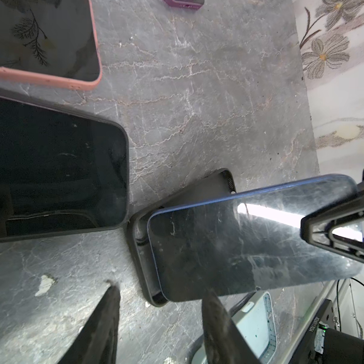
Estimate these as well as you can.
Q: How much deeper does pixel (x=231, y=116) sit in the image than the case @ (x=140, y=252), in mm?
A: 125
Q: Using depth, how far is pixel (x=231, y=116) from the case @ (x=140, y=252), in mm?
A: 208
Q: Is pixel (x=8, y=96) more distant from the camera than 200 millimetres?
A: No.
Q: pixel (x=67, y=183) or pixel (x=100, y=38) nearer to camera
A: pixel (x=67, y=183)
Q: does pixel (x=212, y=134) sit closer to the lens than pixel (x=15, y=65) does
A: No.
